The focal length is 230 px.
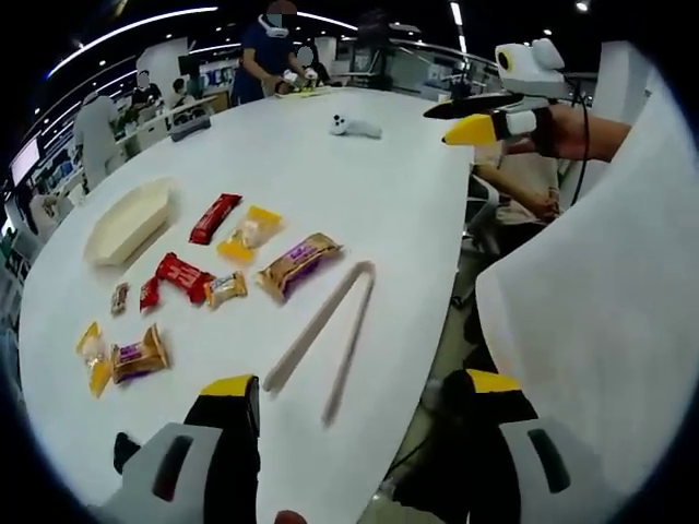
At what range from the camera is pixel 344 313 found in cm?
19.3

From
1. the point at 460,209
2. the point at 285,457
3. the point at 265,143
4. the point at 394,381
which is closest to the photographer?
the point at 285,457

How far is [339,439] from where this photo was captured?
12.7 cm

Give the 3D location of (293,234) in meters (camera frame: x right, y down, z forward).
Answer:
(-0.070, -0.039, 0.254)

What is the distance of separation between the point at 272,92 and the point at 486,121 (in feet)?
5.01

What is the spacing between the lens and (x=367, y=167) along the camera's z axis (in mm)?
376

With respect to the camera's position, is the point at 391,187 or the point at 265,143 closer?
the point at 391,187

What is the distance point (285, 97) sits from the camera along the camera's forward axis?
3.255ft

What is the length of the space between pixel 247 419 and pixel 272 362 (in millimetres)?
95

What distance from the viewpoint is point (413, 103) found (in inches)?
41.40

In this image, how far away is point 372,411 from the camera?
5.59 inches

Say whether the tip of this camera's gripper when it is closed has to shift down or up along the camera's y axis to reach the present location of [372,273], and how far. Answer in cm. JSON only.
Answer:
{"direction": "up", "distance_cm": 4.6}

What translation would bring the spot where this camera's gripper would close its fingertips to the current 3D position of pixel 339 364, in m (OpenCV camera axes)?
(-0.010, 0.022, 0.040)

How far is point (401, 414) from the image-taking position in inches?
5.54

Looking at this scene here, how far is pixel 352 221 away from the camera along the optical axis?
0.27m

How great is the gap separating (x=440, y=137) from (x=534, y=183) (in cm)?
50.5

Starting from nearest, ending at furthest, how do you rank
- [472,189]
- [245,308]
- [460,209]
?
[245,308] < [460,209] < [472,189]

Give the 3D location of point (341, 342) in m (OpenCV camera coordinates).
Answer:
(-0.011, 0.058, 0.176)

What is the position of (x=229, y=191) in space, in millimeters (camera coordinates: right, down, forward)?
(-198, -121, 312)

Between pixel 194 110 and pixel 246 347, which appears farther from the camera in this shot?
pixel 194 110

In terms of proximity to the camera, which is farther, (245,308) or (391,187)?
(391,187)

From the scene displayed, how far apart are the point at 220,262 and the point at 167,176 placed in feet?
1.25

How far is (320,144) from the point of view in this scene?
0.45 m

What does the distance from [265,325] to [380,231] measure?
6.38 inches

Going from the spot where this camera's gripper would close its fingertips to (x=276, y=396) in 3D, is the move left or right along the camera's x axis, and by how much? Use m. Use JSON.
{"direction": "left", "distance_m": 0.054}

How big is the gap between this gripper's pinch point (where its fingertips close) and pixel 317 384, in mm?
51

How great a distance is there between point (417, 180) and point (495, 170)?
0.66 metres
